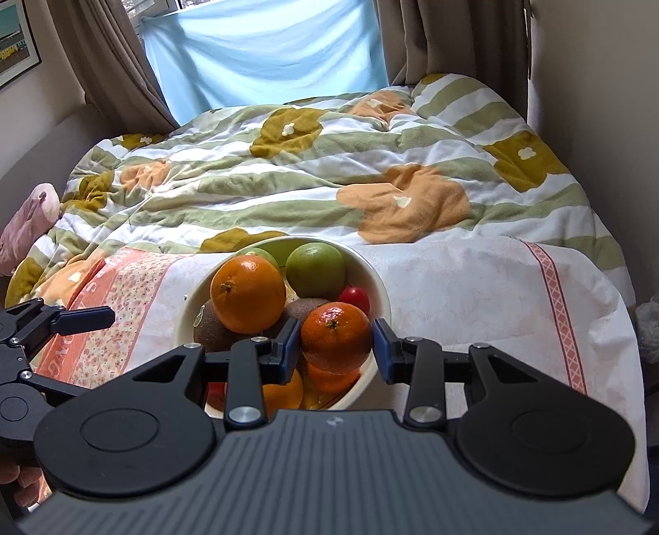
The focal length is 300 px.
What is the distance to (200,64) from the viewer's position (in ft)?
4.058

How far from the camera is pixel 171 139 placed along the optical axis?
119.7cm

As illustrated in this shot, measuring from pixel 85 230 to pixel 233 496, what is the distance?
1.167 m

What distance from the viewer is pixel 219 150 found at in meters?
0.969

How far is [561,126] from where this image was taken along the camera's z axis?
80.8 cm

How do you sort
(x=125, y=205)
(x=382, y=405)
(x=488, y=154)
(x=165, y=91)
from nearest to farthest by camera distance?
(x=382, y=405), (x=488, y=154), (x=125, y=205), (x=165, y=91)

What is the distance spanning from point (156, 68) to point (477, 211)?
5.484ft

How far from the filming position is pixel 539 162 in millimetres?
597

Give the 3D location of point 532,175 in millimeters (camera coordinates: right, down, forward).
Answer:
(468, -184, 595)

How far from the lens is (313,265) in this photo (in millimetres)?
264

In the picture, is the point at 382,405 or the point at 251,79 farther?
the point at 251,79

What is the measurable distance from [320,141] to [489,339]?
0.697 m

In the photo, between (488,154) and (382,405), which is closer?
(382,405)

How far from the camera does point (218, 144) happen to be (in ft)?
3.253

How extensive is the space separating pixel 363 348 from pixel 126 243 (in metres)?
0.942

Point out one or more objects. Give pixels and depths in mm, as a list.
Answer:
- blue sheet (264, 50): 1193 mm
- mandarin (336, 338): 126 mm

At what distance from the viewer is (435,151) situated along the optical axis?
27.51 inches

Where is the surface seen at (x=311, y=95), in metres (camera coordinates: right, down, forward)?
(-0.101, -0.756, 1.332)
